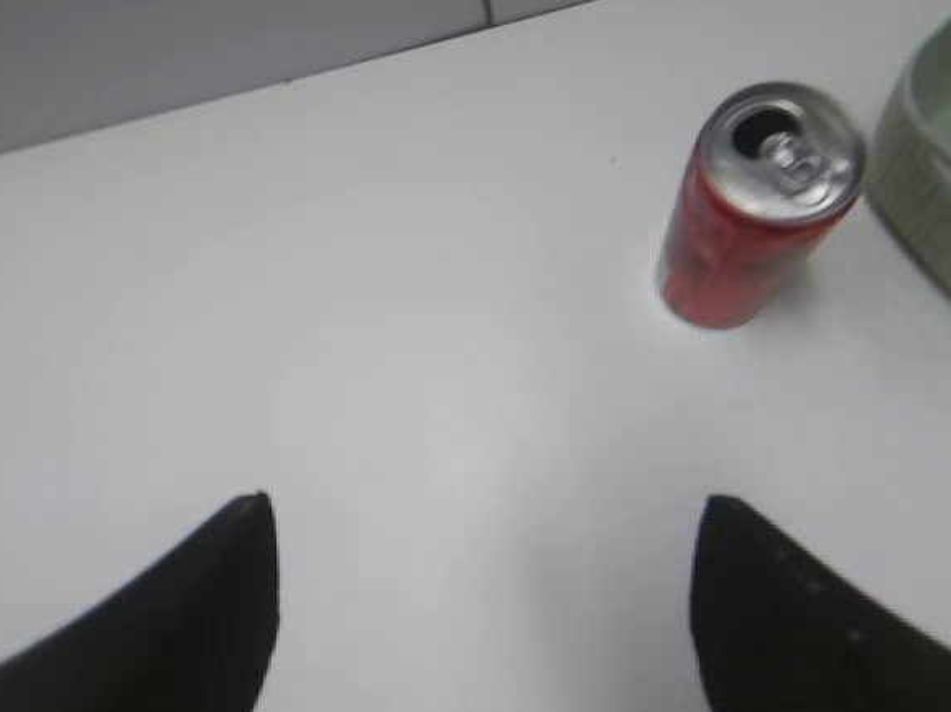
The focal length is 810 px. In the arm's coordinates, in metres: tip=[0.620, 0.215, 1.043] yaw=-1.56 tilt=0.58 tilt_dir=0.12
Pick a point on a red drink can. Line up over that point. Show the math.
Red drink can: pixel (756, 203)
Where the gripper would land: (515, 536)
Offset right in the image ≈ 0.082 m
Offset up in the image ≈ 0.111 m
Image right, in the arm's axes = (cos(yaw), sin(yaw)) = (cos(-1.56), sin(-1.56)) = (0.011, -1.000)
Image up, in the arm's axes = (-sin(yaw), cos(yaw)) = (1.000, 0.011)
Move = offset right × image right + offset up × image up = 0.082 × (0.011, -1.000) + 0.111 × (1.000, 0.011) = (0.112, -0.081) m
Goal = tip + move = (0.620, 0.215) + (0.112, -0.081) = (0.732, 0.134) m
Length of the move = √(0.112² + (-0.081)²) = 0.138 m
Already lined up (within 0.02 m)? 0.138 ≥ 0.02, so no
